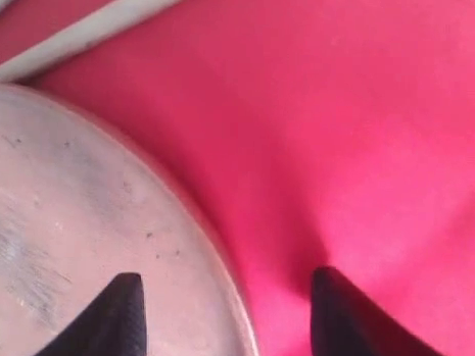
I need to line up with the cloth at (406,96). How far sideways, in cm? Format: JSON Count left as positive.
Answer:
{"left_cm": -3.6}
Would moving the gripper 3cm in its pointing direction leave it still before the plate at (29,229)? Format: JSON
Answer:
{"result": true}
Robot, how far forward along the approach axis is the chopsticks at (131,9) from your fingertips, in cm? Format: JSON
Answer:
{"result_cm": 2.7}
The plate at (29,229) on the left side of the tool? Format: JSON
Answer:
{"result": true}
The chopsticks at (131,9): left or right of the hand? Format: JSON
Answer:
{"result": "left"}
